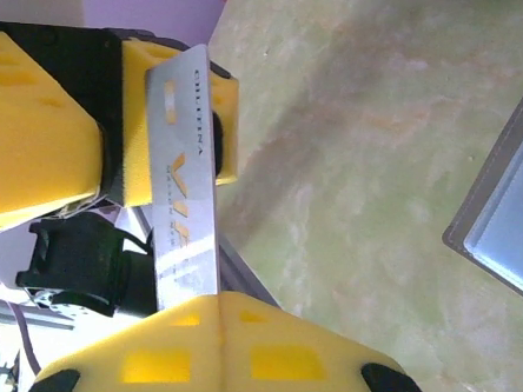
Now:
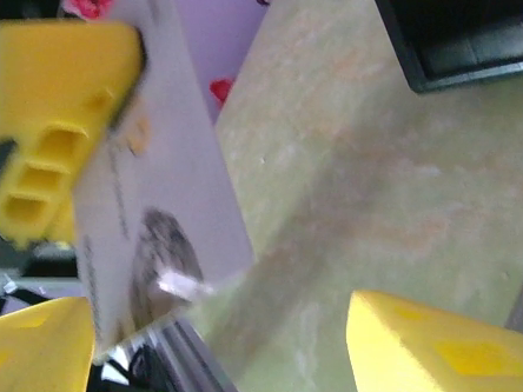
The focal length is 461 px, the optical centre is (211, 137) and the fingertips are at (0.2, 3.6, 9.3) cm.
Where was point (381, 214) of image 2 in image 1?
[371, 105]
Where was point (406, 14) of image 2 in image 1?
out of view
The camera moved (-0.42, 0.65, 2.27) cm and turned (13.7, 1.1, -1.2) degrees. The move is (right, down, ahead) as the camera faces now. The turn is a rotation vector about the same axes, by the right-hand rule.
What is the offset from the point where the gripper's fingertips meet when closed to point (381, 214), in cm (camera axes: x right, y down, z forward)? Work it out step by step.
Same point in image 1: (371, 105)
Lens distortion: small
With the camera's turn undone = (371, 105) rotated by (-13.7, -1.1, 1.2) degrees = (363, 219)
Shift in x = 363 - 381 = -18 px
Pixels from centre = 363 - 211 = 152 px
Depth = (focal length * move right - pixels from centre * move ahead) / shift = (461 * (-0.42) - 152 * 2.27) / (-18) = (-193.62 - 345.04) / (-18) = -538.66 / (-18) = 29.9 cm
Right of the camera = (x - centre x) * depth / focal length = (381 - 211) * 29.9 / 461 = 11.0 cm
Down from the camera = (y - centre y) * depth / focal length = (214 - 137) * 29.9 / 461 = 5.0 cm
Offset = (right, down, depth) - fingertips = (11.0, 5.0, 29.9) - (0.2, 3.6, 9.3) = (10.8, 1.4, 20.6) cm
If I closed now, would that point be between the fingertips? no
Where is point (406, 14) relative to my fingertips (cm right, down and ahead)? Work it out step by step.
Same point in image 1: out of view, so can't triangulate
Depth ≈ 26.1 cm
Right of the camera ≈ 11.2 cm
Down from the camera ≈ -7.0 cm
Offset = (right, down, depth) - fingertips = (11.2, -7.0, 26.1) - (0.2, 3.6, 9.3) = (11.0, -10.6, 16.8) cm
If I closed now, would that point be between the fingertips? no
